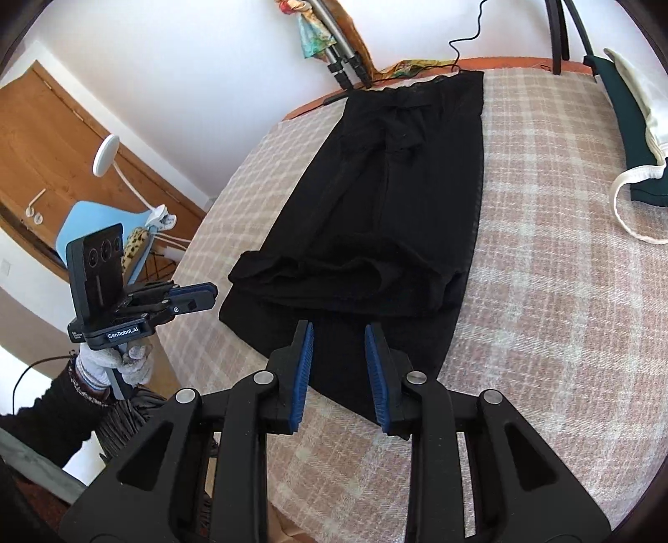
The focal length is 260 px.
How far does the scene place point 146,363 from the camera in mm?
212

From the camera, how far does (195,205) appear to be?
1.551 meters

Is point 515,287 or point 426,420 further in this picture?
point 515,287

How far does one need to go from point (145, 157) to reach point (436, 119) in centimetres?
176.8

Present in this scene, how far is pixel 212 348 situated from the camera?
0.256m

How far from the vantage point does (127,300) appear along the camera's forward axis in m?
0.206

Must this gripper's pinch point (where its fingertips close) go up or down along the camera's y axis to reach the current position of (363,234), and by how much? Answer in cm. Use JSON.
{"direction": "up", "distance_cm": 5.8}

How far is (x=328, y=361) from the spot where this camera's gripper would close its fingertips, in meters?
0.050

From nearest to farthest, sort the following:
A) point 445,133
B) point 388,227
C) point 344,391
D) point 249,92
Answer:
1. point 344,391
2. point 388,227
3. point 445,133
4. point 249,92

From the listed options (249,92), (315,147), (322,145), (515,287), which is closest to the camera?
(515,287)

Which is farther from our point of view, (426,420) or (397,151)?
(397,151)

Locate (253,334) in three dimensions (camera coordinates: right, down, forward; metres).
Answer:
(-0.077, 0.066, 0.227)

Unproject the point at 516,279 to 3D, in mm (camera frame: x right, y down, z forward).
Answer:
(111, 10, 129)

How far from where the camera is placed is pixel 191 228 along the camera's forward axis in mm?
1484

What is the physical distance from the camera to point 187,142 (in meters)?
1.025

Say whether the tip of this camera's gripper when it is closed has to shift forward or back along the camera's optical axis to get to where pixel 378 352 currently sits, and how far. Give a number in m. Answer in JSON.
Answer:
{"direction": "back", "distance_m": 0.037}

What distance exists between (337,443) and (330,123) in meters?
0.439

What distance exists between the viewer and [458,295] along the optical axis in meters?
0.140

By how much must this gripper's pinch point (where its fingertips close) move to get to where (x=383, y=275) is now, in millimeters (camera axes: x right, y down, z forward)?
(31, -28, 41)

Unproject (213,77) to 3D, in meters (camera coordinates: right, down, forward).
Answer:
(-0.378, -0.578, 0.579)

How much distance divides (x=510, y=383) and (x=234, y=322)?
24.9 cm

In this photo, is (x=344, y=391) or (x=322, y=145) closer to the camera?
(x=344, y=391)

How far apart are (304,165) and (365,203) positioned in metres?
0.177

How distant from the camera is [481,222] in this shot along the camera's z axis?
0.533ft

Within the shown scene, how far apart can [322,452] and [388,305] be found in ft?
0.359

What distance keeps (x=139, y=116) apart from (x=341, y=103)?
4.215ft

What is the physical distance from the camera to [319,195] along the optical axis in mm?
269
